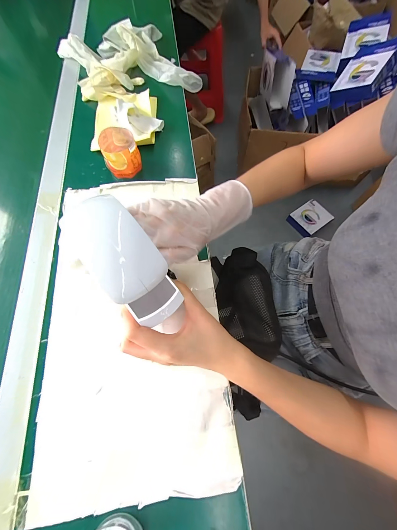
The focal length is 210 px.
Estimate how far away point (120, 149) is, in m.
0.35
